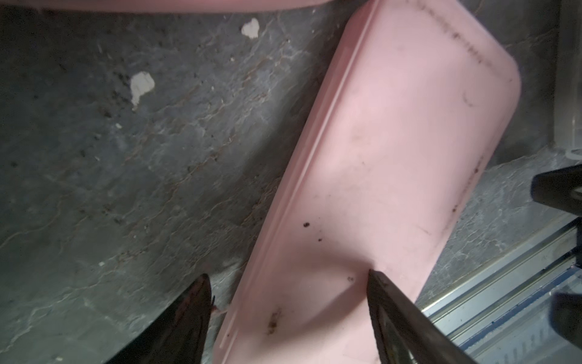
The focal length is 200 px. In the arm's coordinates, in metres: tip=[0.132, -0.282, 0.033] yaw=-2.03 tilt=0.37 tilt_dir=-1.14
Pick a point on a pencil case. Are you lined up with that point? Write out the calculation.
Pencil case: at (393, 157)
Going straight down, the gripper lands at: (290, 290)
Offset right in the image ≈ 0.041 m
Offset up in the image ≈ 0.058 m
Image right, in the arm's axes = (cos(yaw), sin(yaw)) = (cos(-2.03), sin(-2.03)) = (-0.443, -0.896)
Image up, in the arm's axes = (-sin(yaw), cos(yaw)) = (0.896, -0.443)
Move = offset right × image right + offset up × image up = 0.041 × (-0.443, -0.896) + 0.058 × (0.896, -0.443) = (0.034, -0.062) m
New position = tip + move = (0.132, -0.282) + (0.034, -0.062) = (0.166, -0.344) m
Distance to move = √(0.034² + (-0.062)²) = 0.071 m
Lined up (within 0.02 m)? 0.071 ≥ 0.02, so no
